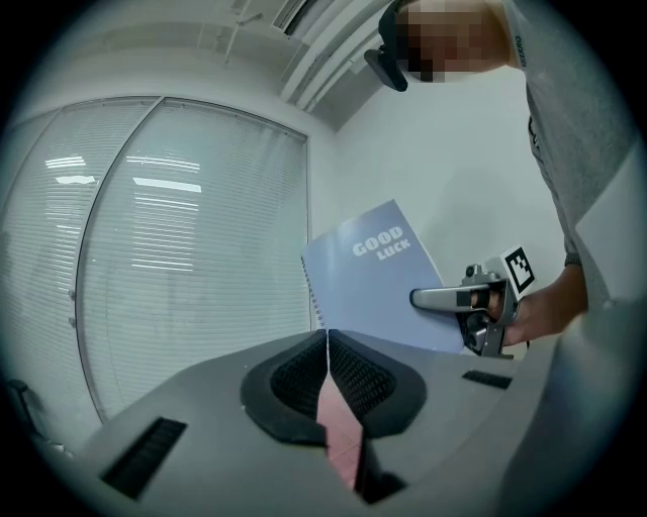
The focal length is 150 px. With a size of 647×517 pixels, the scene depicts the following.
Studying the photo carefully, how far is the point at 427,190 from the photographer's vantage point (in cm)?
59.9

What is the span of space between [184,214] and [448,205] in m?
1.118

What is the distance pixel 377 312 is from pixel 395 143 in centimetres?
97.1

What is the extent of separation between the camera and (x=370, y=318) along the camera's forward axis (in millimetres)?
195

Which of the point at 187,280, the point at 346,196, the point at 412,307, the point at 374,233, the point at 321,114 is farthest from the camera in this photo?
the point at 321,114

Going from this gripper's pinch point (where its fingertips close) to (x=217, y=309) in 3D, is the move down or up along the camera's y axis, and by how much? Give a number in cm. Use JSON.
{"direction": "down", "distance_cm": 16.4}

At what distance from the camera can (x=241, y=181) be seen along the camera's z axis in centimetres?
68.2

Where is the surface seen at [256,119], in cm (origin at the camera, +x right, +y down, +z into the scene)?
(-46.0, -92.3, 77.5)

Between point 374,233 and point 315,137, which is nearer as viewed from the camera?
point 374,233

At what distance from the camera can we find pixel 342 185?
1.070 metres

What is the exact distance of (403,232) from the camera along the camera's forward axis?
22.0 centimetres

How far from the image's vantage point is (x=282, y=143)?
2.899 feet

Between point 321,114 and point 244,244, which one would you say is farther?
point 321,114

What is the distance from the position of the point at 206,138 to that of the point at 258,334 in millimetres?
1057

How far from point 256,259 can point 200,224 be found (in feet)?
0.951

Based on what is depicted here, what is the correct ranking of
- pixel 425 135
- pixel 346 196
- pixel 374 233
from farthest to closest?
pixel 346 196
pixel 425 135
pixel 374 233

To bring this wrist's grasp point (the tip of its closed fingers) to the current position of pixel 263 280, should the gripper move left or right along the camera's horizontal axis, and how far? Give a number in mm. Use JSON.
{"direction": "left", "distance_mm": 285}

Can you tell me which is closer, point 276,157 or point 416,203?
point 416,203

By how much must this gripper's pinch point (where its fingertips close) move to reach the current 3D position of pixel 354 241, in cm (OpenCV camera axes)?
(3.9, -7.5, 12.5)

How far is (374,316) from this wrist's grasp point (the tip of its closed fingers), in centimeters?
10.8

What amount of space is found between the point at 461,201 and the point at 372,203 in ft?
1.548

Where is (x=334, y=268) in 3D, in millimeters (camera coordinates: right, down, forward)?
(15, 19, 232)

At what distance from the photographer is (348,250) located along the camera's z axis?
0.766 ft

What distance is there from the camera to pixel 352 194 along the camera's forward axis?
0.981 m

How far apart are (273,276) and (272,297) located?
9.8cm

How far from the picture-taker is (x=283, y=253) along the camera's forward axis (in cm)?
73.9

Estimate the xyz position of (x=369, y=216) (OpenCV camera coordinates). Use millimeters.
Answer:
(74, -65, 242)
